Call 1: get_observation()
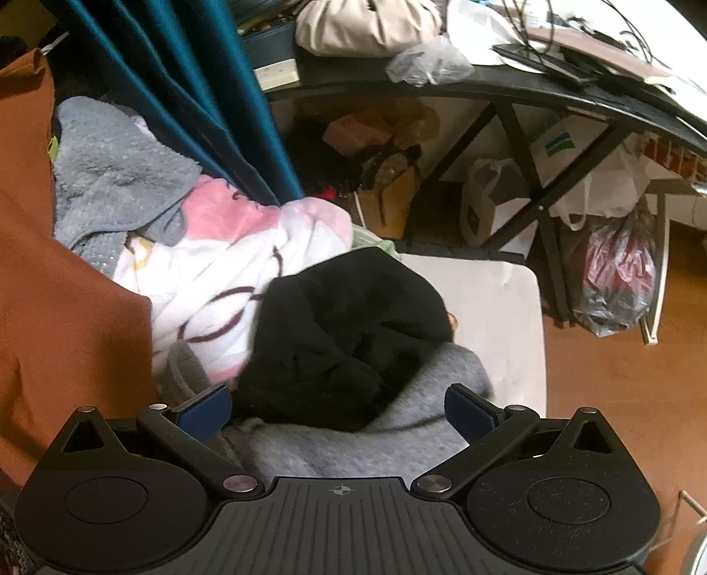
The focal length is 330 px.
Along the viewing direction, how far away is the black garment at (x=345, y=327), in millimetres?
280

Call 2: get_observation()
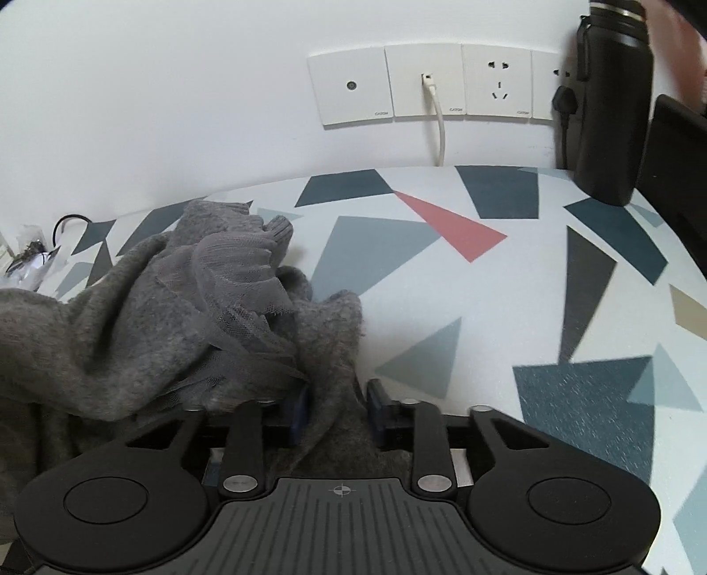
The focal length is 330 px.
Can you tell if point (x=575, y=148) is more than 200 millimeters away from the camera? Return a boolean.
true

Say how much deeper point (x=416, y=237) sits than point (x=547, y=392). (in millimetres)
114

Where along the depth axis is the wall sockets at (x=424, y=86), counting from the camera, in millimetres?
301

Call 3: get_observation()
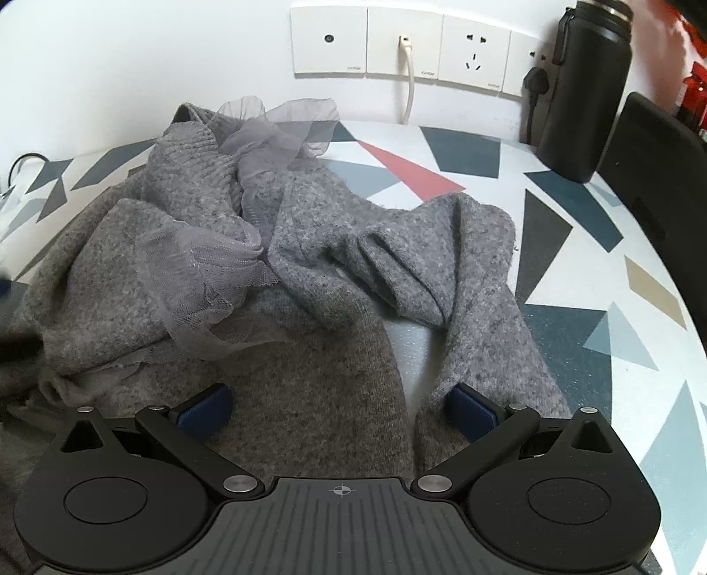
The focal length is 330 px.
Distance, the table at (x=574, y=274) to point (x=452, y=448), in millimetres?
182

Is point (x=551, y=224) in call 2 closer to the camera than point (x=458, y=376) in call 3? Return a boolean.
false

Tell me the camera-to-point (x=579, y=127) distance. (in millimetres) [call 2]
269

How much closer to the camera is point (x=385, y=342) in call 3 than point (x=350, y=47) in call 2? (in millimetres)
132

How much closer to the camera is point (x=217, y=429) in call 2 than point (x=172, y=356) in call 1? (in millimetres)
172

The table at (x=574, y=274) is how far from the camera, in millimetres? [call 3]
208

